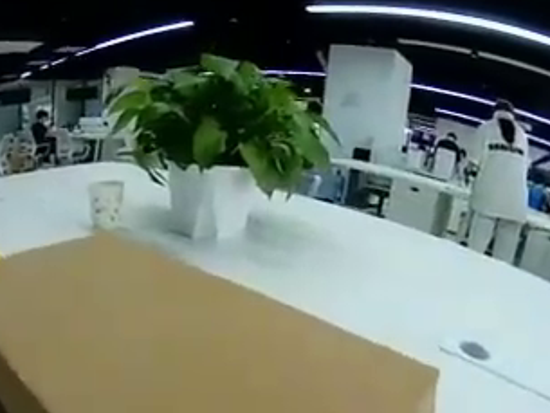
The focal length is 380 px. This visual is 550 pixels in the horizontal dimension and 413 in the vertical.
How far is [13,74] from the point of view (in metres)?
5.369

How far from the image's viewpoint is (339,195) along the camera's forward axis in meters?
4.196

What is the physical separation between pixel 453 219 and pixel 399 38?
309.2cm

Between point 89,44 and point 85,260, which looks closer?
point 85,260

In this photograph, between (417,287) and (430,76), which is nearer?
(417,287)

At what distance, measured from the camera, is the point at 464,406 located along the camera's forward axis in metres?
0.278

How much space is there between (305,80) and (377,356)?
255.79 inches

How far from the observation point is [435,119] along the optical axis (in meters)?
6.317

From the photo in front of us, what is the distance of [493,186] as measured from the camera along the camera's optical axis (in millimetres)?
2343

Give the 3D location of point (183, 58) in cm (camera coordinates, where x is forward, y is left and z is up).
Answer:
(592.3, 141.5, 255.2)

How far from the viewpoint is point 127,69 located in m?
6.016

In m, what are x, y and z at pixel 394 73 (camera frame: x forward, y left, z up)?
(5.087, -1.706, 1.995)

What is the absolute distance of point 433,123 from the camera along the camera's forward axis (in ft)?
20.723

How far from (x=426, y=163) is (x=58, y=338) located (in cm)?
551.8

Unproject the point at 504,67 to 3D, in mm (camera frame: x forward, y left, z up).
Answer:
(4637, -3337, 2273)

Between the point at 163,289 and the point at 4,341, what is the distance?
0.088 meters

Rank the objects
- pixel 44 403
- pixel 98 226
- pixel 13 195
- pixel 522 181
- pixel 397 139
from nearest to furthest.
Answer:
pixel 44 403, pixel 98 226, pixel 13 195, pixel 522 181, pixel 397 139

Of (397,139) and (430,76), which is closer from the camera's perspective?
(397,139)

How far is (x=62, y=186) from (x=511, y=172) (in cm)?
255.5

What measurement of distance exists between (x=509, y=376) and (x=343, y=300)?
228 mm

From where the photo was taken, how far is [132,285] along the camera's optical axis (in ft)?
0.623

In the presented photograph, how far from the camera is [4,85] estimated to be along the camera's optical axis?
5.313 metres

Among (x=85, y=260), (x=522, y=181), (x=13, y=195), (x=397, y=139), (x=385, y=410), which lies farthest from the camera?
(x=397, y=139)
